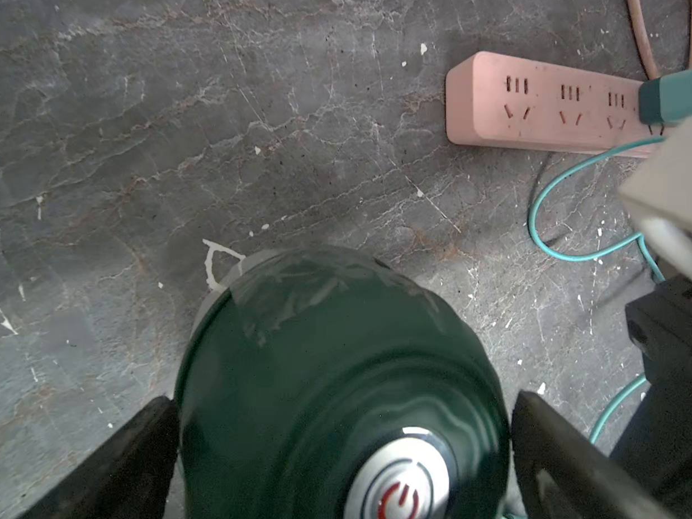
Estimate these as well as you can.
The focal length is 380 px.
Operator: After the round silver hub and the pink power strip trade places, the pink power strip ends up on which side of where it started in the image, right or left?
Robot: left
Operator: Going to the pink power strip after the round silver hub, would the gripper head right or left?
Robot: right
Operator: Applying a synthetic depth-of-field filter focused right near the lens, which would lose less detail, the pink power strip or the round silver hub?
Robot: the round silver hub
